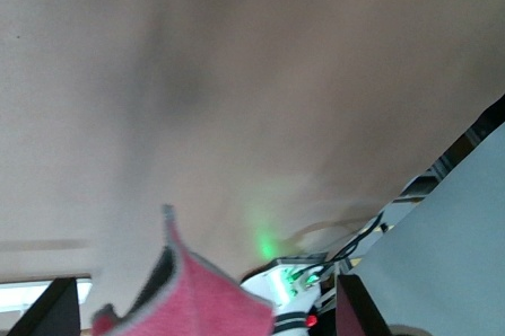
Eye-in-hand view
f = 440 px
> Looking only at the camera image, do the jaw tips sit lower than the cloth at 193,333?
no
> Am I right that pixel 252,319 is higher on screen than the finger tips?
no
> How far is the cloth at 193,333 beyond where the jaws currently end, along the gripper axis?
7.0cm
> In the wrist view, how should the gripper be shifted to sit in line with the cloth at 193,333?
left 1.3cm / down 6.7cm
